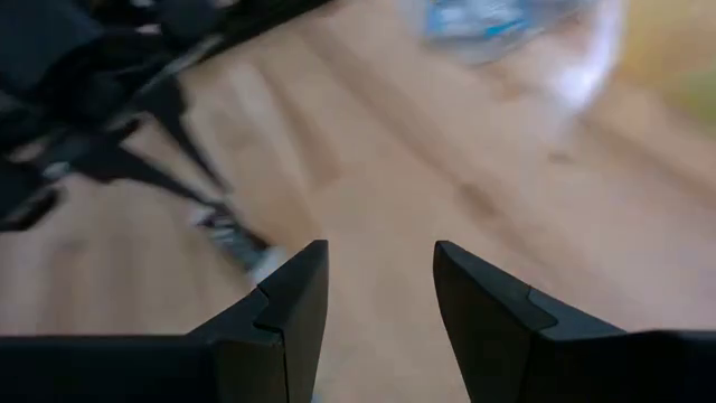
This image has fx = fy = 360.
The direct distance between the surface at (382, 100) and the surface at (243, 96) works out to 158 mm.
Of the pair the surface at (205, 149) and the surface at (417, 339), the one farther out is the surface at (205, 149).
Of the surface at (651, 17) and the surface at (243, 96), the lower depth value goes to the surface at (651, 17).
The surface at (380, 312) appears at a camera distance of 220 mm.
